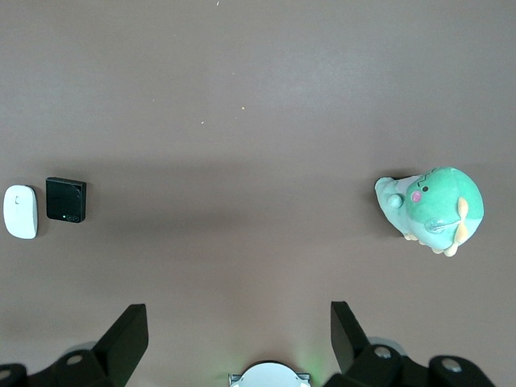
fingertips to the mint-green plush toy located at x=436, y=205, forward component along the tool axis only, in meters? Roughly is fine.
0.28 meters
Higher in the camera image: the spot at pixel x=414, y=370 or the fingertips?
The fingertips
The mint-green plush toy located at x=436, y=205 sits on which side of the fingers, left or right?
Right
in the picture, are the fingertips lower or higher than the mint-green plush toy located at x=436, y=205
Lower
